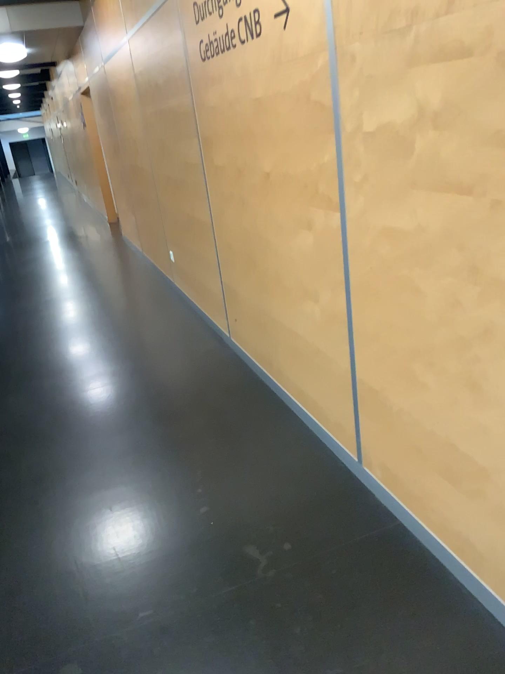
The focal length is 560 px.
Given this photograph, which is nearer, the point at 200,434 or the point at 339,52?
the point at 339,52

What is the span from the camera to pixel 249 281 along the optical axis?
297cm

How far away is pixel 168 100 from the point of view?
3.67 metres

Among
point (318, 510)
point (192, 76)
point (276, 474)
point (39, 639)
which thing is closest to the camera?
point (39, 639)

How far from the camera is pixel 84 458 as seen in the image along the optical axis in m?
2.64

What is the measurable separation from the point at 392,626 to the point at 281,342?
1.42m

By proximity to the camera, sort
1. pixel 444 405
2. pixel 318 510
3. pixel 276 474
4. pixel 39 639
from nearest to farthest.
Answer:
pixel 444 405
pixel 39 639
pixel 318 510
pixel 276 474

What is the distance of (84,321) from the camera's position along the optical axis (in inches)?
179

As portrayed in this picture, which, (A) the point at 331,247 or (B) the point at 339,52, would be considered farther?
(A) the point at 331,247

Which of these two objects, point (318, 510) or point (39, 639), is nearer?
point (39, 639)

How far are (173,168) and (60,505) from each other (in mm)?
2525

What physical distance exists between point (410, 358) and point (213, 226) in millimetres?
1970

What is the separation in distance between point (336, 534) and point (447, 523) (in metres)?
0.42

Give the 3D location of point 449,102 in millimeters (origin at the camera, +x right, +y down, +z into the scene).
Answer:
(450, -514, 1269)

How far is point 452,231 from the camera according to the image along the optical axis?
4.48 ft

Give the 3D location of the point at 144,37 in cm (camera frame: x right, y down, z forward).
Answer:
(-75, -206, 394)

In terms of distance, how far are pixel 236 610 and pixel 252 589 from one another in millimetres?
91

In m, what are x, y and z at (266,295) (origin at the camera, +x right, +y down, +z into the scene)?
(0.07, -0.17, 2.79)

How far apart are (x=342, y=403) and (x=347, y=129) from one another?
1057mm

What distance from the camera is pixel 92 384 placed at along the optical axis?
11.2 feet

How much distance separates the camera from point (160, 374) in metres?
3.44

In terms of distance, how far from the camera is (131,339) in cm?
404

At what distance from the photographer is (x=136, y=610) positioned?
1.77 meters
